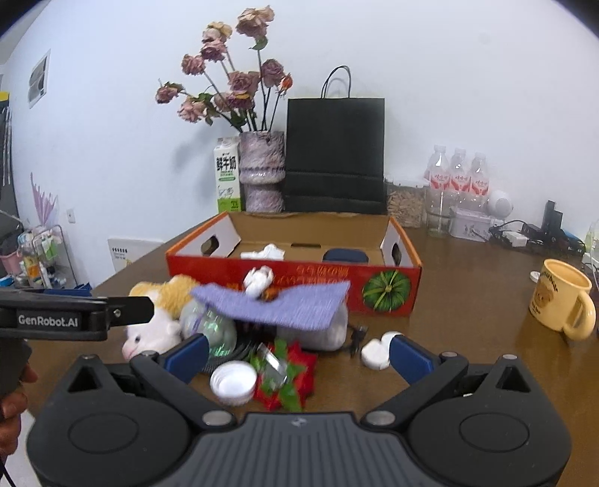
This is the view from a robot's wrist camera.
Prompt: From the camera, how far is the white bottle cap at pixel 233,382? Answer in cm.
Response: 22.7

Prompt: Which one is more in the foreground, the red-and-green ornament at pixel 284,374 or the surface at 136,387?
Response: surface at 136,387

Prompt: Which is at less depth: the surface at 504,168 or the surface at 181,189?
Response: surface at 504,168

Prompt: How far is the surface at 319,94 from where the picture was taken? Answer in cm.
Response: 67.8

Prompt: At what distance from the camera does the surface at 293,136 appear? Answer in cm.
Response: 65.6

Prompt: quick check: the surface at 180,146 or the surface at 195,352 closer to cam?
Response: surface at 195,352

